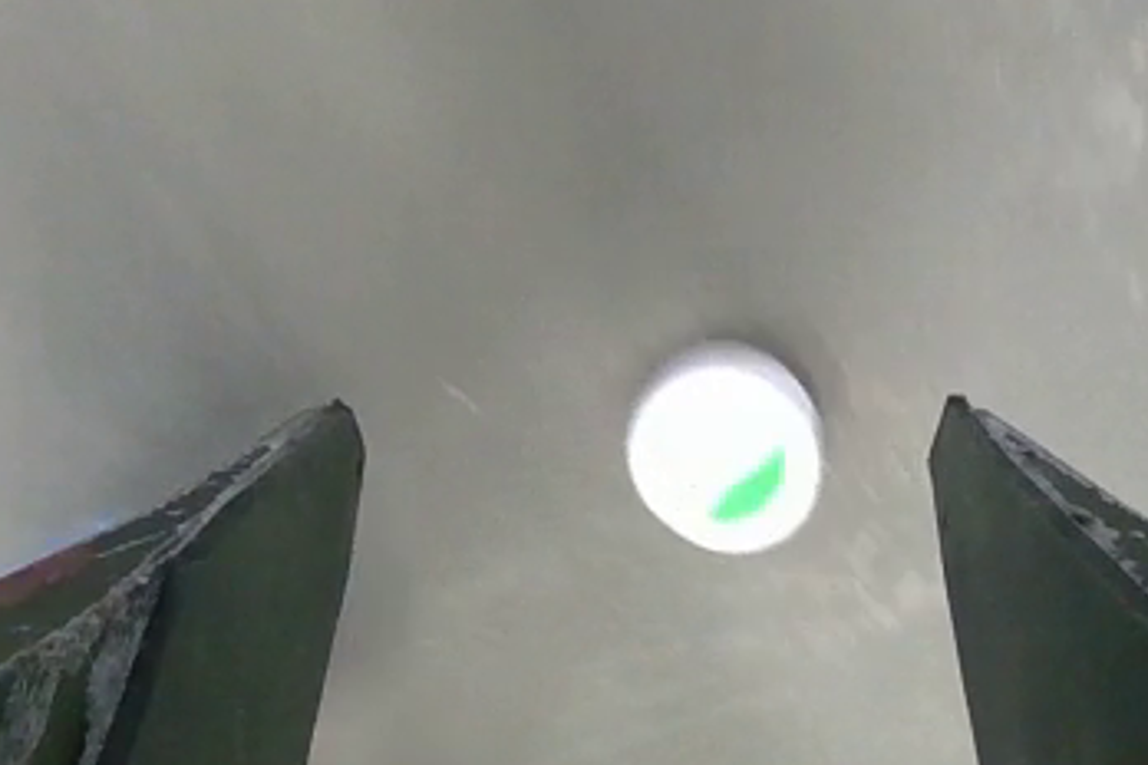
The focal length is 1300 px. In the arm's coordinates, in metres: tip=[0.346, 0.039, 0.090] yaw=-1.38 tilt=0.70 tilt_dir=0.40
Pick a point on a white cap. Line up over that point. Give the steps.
White cap: at (727, 463)
Spot straight below the gripper: (732, 287)
Error right in the image ≈ 0.002 m
Error up in the image ≈ -0.029 m
Image right, in the arm's axes = (cos(yaw), sin(yaw)) = (cos(-1.38), sin(-1.38)) = (0.190, -0.982)
Image up, in the arm's axes = (-sin(yaw), cos(yaw)) = (0.982, 0.190)
Move = error right * image right + error up * image up = 0.002 * (0.190, -0.982) + (-0.029) * (0.982, 0.190) = (-0.028, -0.007) m
Goal = tip + move = (0.346, 0.039) + (-0.028, -0.007) = (0.318, 0.032) m
Distance to move = sqrt((-0.028)^2 + (-0.007)^2) = 0.029 m
Lined up before the move (within 0.02 m)? 0.029 >= 0.02, so no
